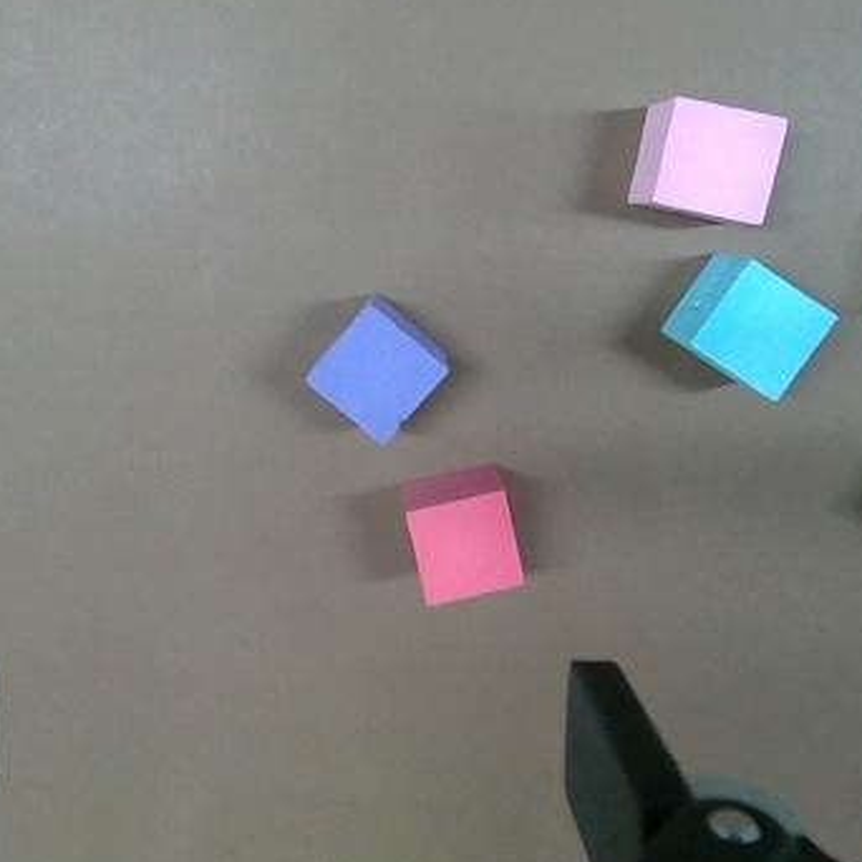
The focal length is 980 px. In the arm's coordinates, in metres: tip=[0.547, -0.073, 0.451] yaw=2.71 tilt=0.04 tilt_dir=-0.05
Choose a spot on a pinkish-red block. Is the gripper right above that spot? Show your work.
Pinkish-red block: at (462, 520)
Going straight down, the gripper lands at: (352, 378)
Error right in the image ≈ 0.063 m
Error up in the image ≈ -0.086 m
Image right, in the arm's axes = (cos(yaw), sin(yaw)) = (cos(2.71), sin(2.71)) = (-0.908, 0.418)
Image up, in the arm's axes = (-sin(yaw), cos(yaw)) = (-0.418, -0.908)
Move = error right * image right + error up * image up = 0.063 * (-0.908, 0.418) + (-0.086) * (-0.418, -0.908) = (-0.021, 0.104) m
New position = tip + move = (0.547, -0.073) + (-0.021, 0.104) = (0.526, 0.031) m
Distance to move = sqrt((-0.021)^2 + 0.104^2) = 0.106 m
Lined up (within 0.02 m)? 0.106 >= 0.02, so no
